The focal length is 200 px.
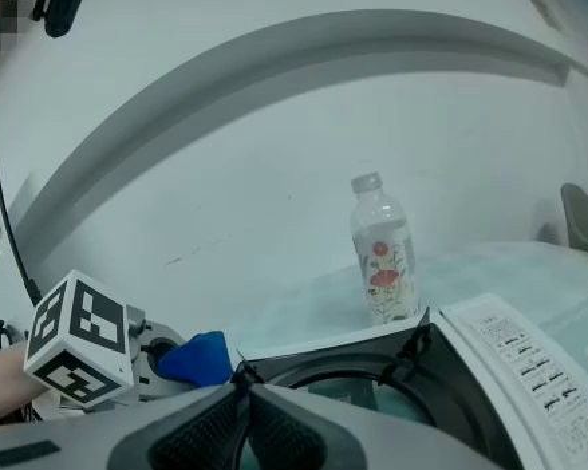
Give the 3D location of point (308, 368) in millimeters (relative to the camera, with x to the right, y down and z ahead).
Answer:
(18, 119, 160)

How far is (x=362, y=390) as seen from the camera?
0.412 feet

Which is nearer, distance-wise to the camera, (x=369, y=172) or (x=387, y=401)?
(x=387, y=401)

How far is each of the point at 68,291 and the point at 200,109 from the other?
2.305ft

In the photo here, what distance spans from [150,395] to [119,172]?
0.789 meters

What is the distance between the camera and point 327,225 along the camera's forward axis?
2.154 feet

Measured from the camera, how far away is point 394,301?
0.266m

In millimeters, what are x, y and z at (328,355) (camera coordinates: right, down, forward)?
(38, 112, 175)

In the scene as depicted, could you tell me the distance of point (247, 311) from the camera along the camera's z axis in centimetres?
65.7

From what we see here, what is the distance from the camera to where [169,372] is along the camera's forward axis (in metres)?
0.152

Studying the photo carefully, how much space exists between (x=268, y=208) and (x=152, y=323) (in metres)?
0.500

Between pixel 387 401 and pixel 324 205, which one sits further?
pixel 324 205

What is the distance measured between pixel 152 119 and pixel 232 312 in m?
0.739

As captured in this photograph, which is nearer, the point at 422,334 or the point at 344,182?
the point at 422,334

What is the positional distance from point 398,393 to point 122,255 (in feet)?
2.880

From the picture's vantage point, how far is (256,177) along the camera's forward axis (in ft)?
2.060

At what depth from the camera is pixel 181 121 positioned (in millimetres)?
592

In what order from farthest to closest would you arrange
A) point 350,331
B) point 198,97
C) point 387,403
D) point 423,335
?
point 198,97, point 350,331, point 423,335, point 387,403

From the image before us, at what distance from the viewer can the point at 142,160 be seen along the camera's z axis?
586mm

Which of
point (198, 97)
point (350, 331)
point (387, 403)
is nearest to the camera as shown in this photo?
point (387, 403)

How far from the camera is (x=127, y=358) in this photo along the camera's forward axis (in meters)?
0.100

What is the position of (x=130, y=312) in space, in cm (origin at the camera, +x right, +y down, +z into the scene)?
(-14.9, 6.7, 13.7)

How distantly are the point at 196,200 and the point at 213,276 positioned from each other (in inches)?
10.43
